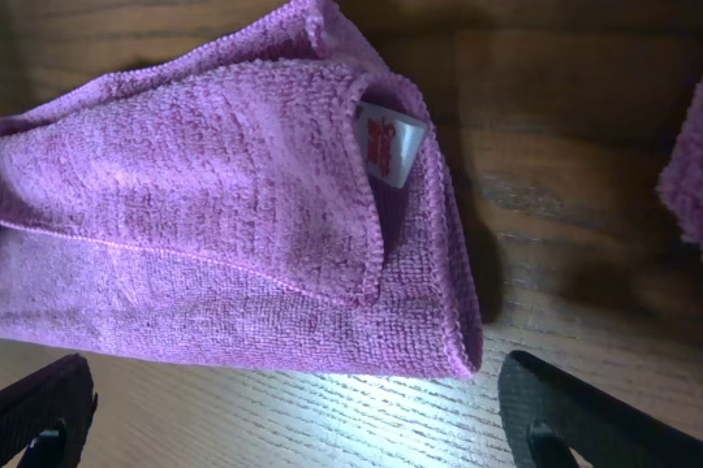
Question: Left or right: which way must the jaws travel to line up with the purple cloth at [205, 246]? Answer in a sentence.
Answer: To center on the purple cloth at [205, 246], the arm must translate left.

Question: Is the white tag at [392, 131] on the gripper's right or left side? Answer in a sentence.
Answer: To line up with the white tag at [392, 131], the gripper must shift right.

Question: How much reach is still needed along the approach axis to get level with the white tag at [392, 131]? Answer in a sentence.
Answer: The forward offset of the white tag at [392, 131] from the gripper's fingertips along the gripper's pointing direction is 3.3 cm.

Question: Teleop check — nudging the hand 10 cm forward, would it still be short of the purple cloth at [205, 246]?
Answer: nope

